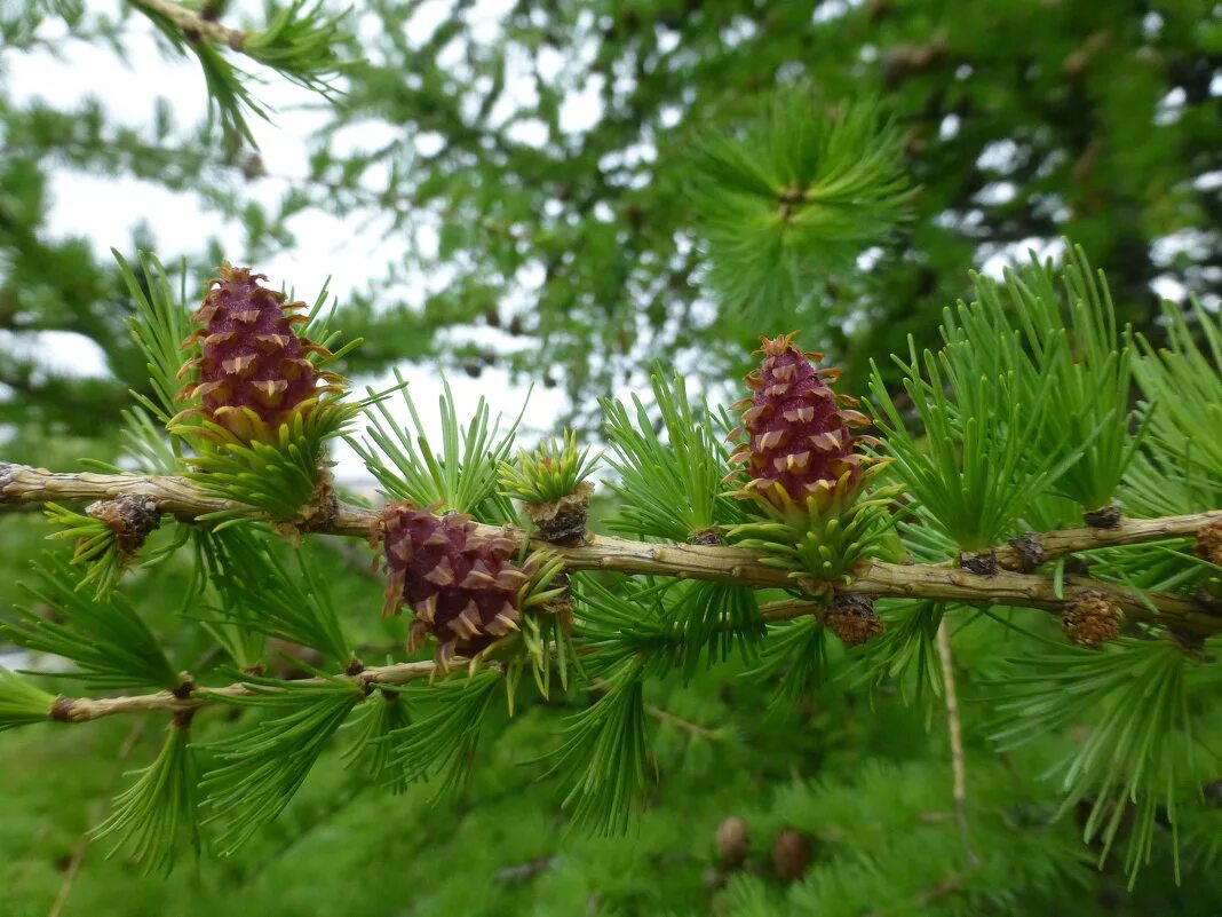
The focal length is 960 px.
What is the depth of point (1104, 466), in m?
0.123
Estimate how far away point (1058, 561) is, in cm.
12.7
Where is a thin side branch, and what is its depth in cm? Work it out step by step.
Location: (221, 693)
Edges: (49, 714), (460, 663)
Apparent span = √((460 - 49)² + (714 - 663)²) = 414 px
Actual span ≈ 6.0 cm
Distance = focal length · actual span / apparent span = 960 · 6.0 / 414 = 13.9 cm
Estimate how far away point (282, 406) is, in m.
0.120
